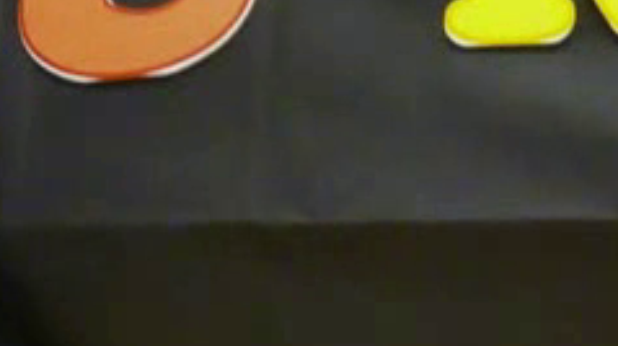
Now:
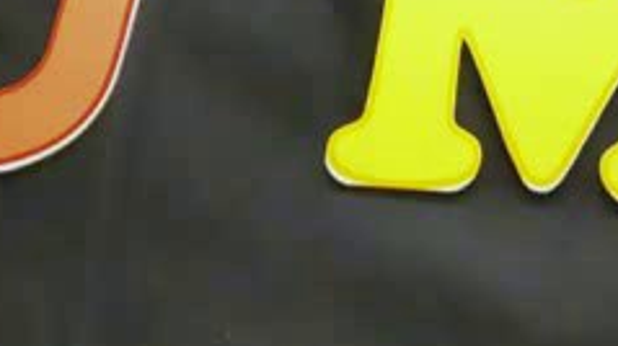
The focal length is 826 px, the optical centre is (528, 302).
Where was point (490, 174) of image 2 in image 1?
[584, 25]
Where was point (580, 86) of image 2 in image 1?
out of view
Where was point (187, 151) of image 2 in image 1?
[328, 35]
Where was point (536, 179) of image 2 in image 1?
out of view
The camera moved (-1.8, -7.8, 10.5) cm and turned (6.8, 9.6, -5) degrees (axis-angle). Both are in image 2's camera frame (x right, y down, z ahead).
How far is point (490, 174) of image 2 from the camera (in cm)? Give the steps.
In image 1: (584, 25)
Lens distortion: too large to triangulate
Estimated depth ≈ 59.0 cm
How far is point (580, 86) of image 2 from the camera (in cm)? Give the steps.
In image 1: out of view, so can't triangulate
Estimated depth ≈ 59.5 cm
